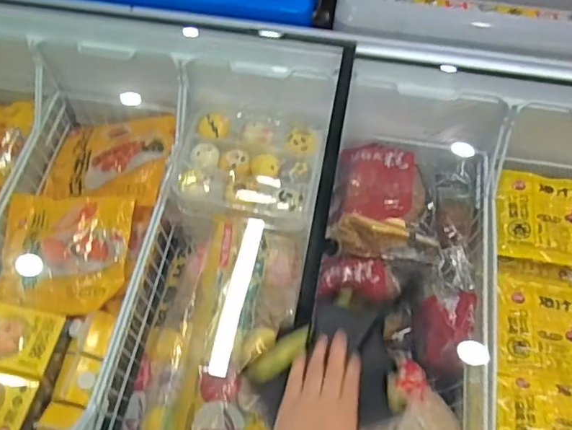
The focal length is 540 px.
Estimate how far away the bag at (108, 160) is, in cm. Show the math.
Endpoints: (42, 193), (174, 117)
Real span ≈ 28.0 cm
Apparent span = √((174 - 42)² + (193 - 117)²) = 152 px
Distance from the camera = focal length · real span / apparent span = 540 · 28.0 / 152 = 99.5 cm
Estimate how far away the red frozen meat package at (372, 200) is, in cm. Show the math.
Endpoints: (378, 142), (378, 257)
Real span ≈ 19.7 cm
Apparent span = 257 - 142 = 115 px
Distance from the camera = focal length · real span / apparent span = 540 · 19.7 / 115 = 92.5 cm
